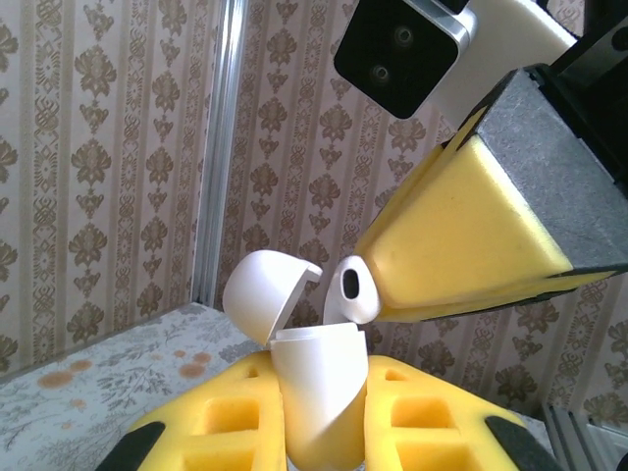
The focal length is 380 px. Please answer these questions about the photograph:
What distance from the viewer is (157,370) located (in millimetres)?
584

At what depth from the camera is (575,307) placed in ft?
2.06

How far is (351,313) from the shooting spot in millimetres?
89

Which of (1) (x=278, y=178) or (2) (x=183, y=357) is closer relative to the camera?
(2) (x=183, y=357)

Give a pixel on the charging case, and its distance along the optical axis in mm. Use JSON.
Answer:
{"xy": [316, 377], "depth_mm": 73}

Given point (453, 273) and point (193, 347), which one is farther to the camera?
point (193, 347)

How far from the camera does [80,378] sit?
537 millimetres

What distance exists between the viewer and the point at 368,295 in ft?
0.29

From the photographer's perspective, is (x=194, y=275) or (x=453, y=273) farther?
(x=194, y=275)

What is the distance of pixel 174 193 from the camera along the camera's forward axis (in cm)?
77.5

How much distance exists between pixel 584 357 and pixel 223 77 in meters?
0.86

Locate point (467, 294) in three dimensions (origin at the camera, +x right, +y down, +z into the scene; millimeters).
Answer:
(32, 13, 82)

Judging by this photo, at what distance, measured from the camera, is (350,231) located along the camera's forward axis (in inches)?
30.04

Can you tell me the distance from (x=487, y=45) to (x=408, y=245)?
0.10 metres

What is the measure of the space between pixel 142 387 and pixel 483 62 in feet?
1.90

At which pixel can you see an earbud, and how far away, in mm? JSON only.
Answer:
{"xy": [351, 288], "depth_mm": 91}

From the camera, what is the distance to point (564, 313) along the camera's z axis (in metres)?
0.64

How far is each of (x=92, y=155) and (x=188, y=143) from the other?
0.717 ft

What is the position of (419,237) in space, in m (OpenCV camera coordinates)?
(0.022, 0.000, 0.084)
